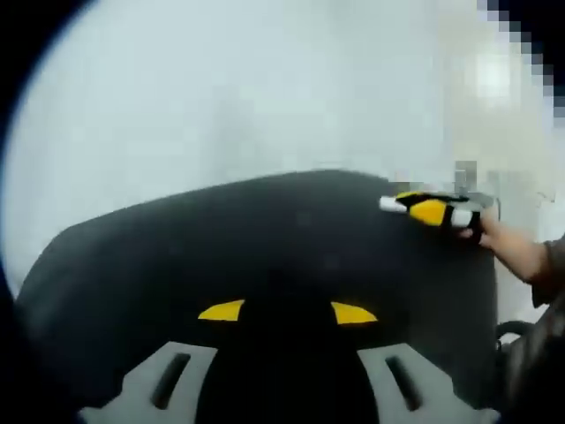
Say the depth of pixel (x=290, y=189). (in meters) Maybe 0.492 m.
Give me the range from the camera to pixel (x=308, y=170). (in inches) Somewhere near 31.8 in.
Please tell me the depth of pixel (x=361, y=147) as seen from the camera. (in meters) Depth: 0.778 m.
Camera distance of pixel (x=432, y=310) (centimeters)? 11.6 cm or so.
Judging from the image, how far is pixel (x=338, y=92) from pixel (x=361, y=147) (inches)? Close to 12.3 in.
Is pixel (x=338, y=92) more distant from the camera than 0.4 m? yes
